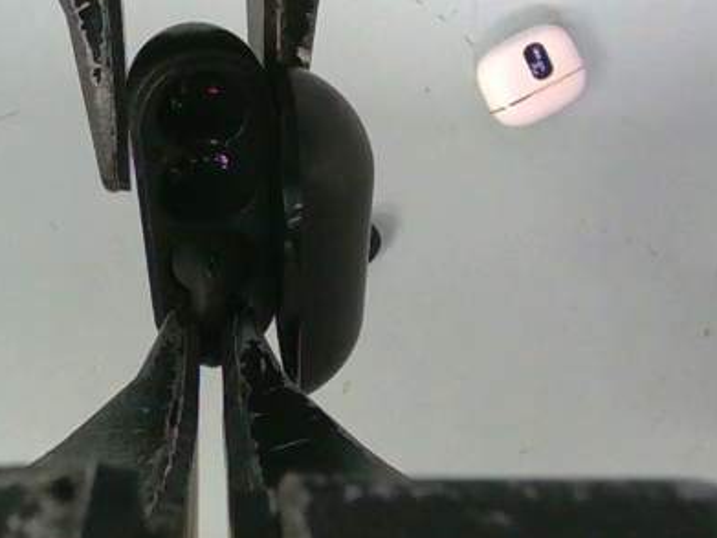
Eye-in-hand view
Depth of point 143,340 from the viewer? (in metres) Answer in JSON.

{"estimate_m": 0.387}

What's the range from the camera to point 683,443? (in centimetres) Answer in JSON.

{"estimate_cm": 48.7}

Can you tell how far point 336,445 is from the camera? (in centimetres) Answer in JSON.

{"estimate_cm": 8.5}

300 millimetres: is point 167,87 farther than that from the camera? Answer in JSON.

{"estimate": false}

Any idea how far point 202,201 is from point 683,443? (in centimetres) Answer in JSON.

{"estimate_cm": 42.5}

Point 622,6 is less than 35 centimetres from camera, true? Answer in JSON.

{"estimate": false}

